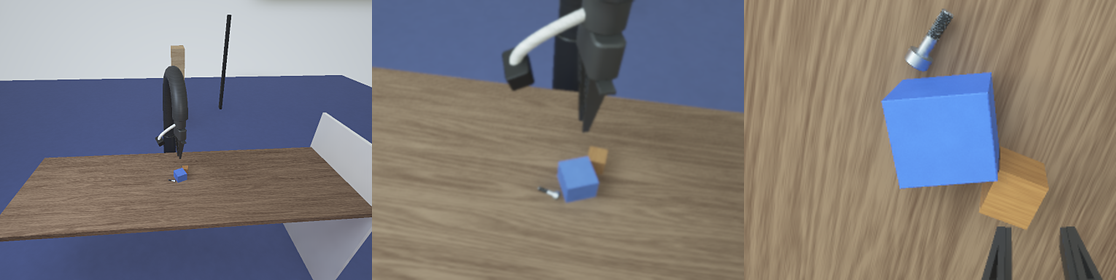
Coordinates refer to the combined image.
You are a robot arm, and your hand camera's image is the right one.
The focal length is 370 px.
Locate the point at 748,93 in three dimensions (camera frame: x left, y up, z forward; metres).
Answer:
(0.110, 0.030, 0.263)

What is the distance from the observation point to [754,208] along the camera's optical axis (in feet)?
0.984

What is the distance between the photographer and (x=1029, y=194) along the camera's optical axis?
0.219m

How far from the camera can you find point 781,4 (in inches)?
9.21

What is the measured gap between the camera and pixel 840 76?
24.6 cm

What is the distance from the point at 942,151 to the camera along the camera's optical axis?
0.205m

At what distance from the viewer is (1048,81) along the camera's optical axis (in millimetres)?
220

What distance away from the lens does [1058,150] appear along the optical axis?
0.237m

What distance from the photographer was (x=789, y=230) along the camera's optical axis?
0.995 ft

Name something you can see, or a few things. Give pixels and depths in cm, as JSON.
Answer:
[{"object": "bolt", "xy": [930, 43], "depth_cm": 21.4}, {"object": "block", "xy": [1014, 189], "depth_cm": 21.9}]
